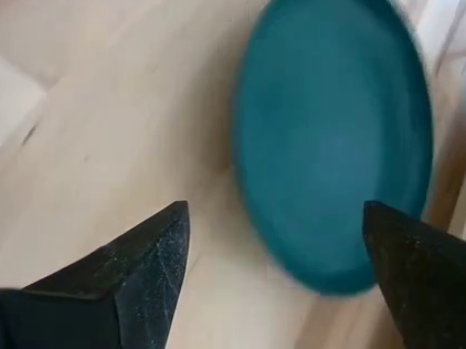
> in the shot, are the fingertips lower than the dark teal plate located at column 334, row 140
Yes.
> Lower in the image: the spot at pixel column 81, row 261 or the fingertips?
The spot at pixel column 81, row 261.
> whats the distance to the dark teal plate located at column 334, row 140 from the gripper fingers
0.146 m.
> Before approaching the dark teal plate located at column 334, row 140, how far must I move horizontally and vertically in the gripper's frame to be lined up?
0.048 m to the right and 0.023 m down.
